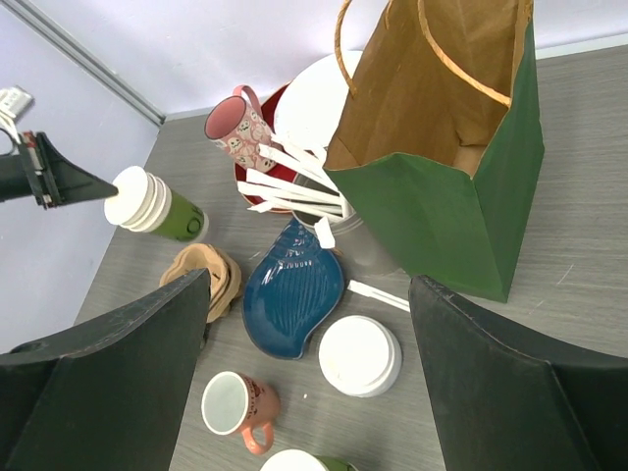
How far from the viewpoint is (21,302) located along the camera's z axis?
78.5 cm

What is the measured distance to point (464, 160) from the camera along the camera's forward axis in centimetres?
51.2

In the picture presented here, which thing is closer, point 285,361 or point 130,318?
point 130,318

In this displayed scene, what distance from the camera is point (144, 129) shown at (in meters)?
0.992

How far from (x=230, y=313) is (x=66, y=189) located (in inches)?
11.56

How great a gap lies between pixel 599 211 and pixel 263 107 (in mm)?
580

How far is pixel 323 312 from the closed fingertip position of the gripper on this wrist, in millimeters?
365

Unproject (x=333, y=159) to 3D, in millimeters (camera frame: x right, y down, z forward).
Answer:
(13, -57, 289)

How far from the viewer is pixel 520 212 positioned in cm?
38.8

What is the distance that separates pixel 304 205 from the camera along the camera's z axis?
0.425m

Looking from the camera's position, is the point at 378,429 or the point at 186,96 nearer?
the point at 378,429

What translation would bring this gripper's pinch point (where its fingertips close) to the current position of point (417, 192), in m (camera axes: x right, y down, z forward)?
(0.076, -0.048, 0.125)

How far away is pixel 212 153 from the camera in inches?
31.99

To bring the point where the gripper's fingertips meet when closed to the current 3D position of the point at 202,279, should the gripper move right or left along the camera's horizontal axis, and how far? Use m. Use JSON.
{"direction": "left", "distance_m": 0.038}

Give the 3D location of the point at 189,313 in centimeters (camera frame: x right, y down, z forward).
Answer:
(-4.1, 2.6, 12.6)

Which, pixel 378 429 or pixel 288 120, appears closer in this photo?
pixel 378 429

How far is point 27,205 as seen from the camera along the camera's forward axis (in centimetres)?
78.3

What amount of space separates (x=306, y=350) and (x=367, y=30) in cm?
50.8

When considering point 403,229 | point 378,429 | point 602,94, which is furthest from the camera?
point 602,94

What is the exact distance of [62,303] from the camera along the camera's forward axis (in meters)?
0.852

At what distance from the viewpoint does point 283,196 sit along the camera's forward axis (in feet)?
1.380

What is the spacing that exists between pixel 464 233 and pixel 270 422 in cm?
35.3

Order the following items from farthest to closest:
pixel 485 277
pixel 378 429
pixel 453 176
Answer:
pixel 378 429
pixel 485 277
pixel 453 176

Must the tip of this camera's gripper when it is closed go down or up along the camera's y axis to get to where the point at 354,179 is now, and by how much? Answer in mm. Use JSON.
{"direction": "up", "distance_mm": 58}

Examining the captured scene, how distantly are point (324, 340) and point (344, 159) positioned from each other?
0.244 m

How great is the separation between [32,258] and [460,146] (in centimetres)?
85.3

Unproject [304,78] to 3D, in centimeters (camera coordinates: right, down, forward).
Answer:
(-2.0, -28.2, 69.3)
